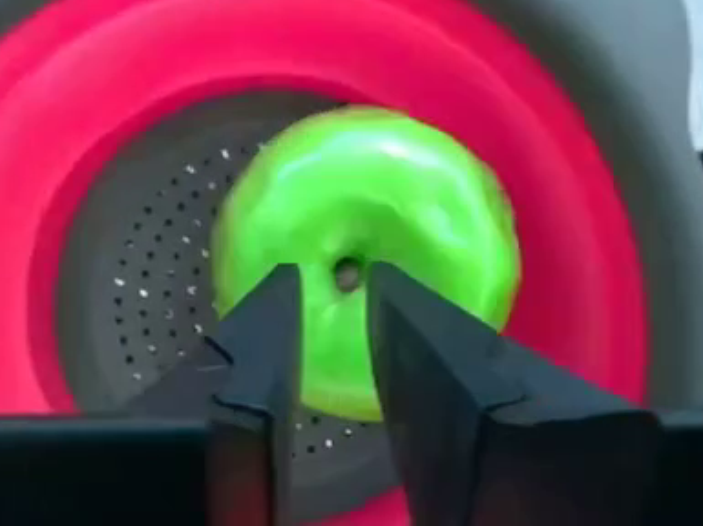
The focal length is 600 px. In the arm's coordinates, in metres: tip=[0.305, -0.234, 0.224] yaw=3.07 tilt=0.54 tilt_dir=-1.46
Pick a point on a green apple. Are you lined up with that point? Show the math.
Green apple: pixel (362, 190)
Going straight down, the gripper lands at: (347, 294)
Offset right in the image ≈ 0.003 m
Offset up in the image ≈ 0.023 m
Image right, in the arm's axes = (cos(yaw), sin(yaw)) = (cos(3.07), sin(3.07)) = (-0.997, 0.072)
Image up, in the arm's axes = (-sin(yaw), cos(yaw)) = (-0.072, -0.997)
Move = offset right × image right + offset up × image up = 0.003 × (-0.997, 0.072) + 0.023 × (-0.072, -0.997) = (-0.005, -0.023) m
Goal = tip + move = (0.305, -0.234) + (-0.005, -0.023) = (0.300, -0.257) m
Length of the move = √((-0.005)² + (-0.023)²) = 0.024 m
Lined up (within 0.02 m)? 0.024 ≥ 0.02, so no
